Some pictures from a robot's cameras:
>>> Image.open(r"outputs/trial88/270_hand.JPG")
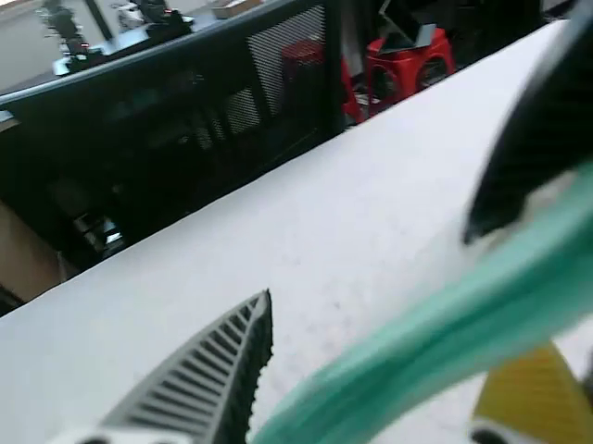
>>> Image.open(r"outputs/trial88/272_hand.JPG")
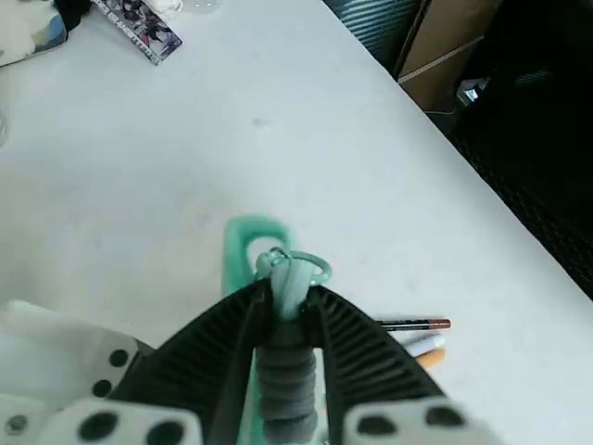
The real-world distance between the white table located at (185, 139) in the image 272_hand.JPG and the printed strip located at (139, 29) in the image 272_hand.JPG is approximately 14.0 cm.
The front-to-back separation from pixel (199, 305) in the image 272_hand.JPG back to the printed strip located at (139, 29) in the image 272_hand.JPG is 9.3 cm.
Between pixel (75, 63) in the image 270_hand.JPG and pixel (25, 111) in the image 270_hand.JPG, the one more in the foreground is pixel (25, 111) in the image 270_hand.JPG.
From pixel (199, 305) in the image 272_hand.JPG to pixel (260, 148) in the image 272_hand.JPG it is 18.4 cm.
